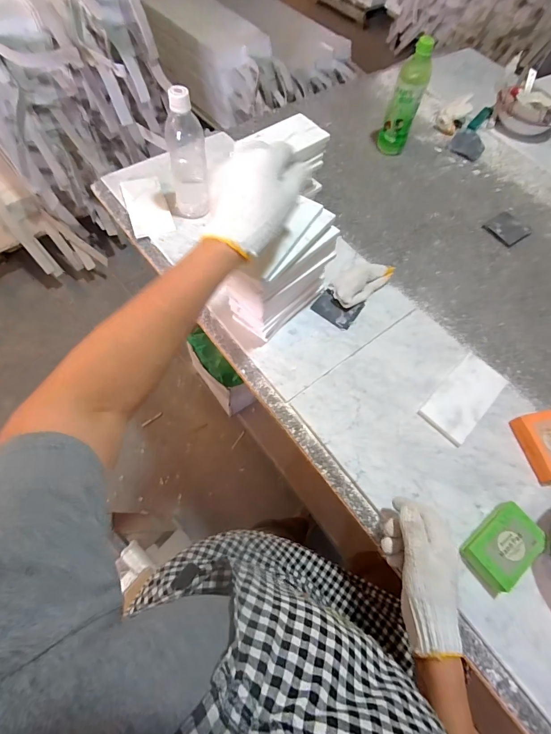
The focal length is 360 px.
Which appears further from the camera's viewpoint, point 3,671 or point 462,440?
point 462,440

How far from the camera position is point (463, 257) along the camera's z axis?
718 millimetres

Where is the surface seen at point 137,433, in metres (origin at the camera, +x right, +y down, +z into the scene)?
(-0.500, 0.241, 1.303)

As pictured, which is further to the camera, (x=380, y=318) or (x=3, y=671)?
(x=380, y=318)

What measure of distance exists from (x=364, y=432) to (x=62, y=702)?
0.45m

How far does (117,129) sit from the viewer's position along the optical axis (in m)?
1.42

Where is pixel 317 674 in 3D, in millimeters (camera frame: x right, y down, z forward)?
(25, 182, 212)

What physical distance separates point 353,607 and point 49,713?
48.9cm

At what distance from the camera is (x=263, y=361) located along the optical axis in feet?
1.89

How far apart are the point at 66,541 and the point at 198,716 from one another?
3.90 inches

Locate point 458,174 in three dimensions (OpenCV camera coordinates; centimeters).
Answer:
(43.3, -45.7, 85.0)

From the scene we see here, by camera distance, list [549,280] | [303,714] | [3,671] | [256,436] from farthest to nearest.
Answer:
1. [256,436]
2. [549,280]
3. [303,714]
4. [3,671]

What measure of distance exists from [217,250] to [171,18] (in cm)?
223.8

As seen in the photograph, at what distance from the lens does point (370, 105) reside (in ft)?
3.15

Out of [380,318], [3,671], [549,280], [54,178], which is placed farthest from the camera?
[54,178]

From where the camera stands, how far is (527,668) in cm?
41.9

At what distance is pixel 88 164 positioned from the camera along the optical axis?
145.7 cm

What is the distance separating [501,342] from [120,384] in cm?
63.3

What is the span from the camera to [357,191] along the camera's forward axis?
2.575 feet

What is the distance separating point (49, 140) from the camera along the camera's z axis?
1306mm

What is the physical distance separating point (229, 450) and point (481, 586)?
0.95 m

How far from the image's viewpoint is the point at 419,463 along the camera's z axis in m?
0.52

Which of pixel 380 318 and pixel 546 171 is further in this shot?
pixel 546 171
